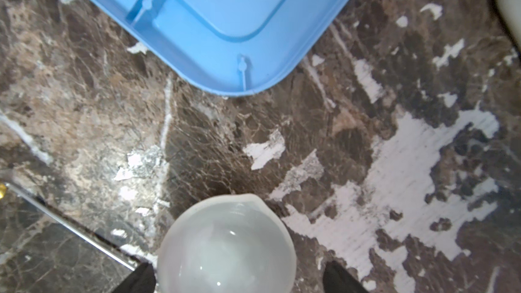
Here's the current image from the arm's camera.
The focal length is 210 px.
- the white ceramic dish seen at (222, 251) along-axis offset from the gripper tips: 1.0 cm
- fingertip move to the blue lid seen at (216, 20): left: 0.9 cm, then up: 9.8 cm, then forward: 5.4 cm
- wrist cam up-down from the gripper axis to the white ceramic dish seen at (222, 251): up: 0.2 cm
